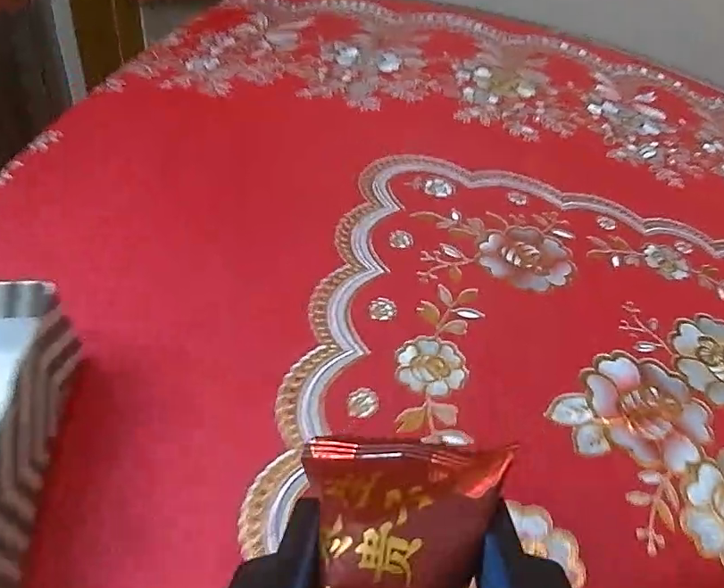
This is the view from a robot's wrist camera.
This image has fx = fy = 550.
(1) Could you estimate how far the point at 351,501 is from the camera?
Solution: 10.1 centimetres
(2) I'm checking: the point at 35,57 further than 100 centimetres from the camera? Reply YES or NO.
Solution: NO
(3) how far away is the point at 429,484 from the camera in this shot
Solution: 10.2 centimetres
